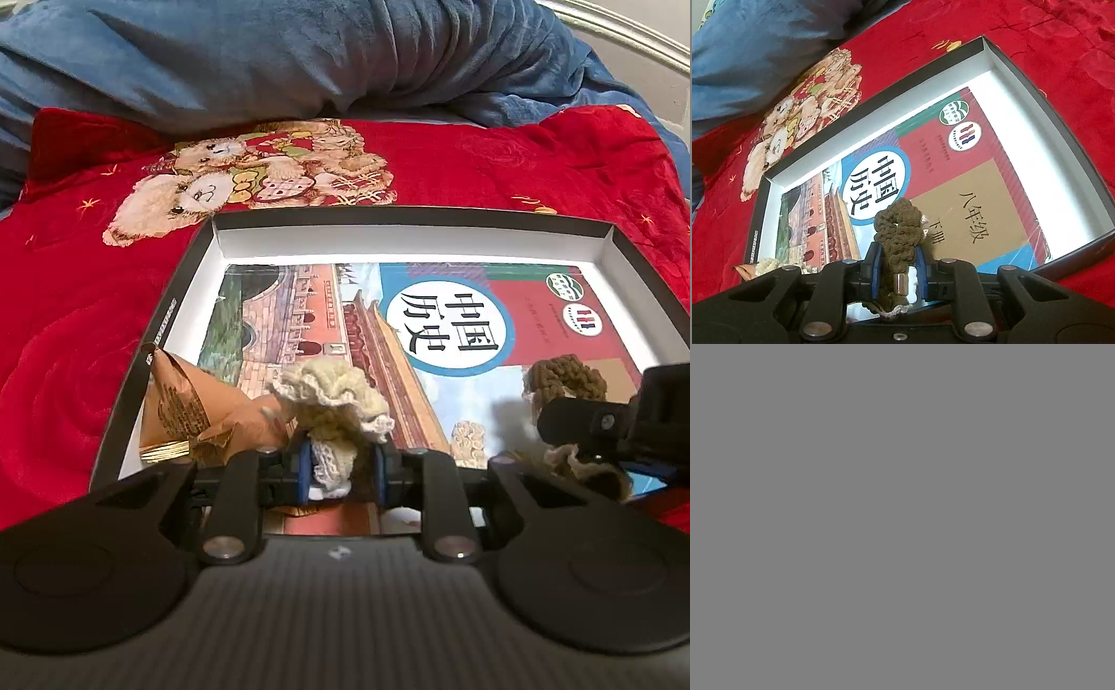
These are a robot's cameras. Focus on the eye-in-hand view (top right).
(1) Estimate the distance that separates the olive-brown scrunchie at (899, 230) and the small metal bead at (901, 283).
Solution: About 3.0 centimetres.
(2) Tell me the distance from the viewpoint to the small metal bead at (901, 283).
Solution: The small metal bead at (901, 283) sits about 12.2 centimetres away.
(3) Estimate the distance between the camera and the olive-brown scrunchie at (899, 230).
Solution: The camera is 14.3 centimetres from the olive-brown scrunchie at (899, 230).
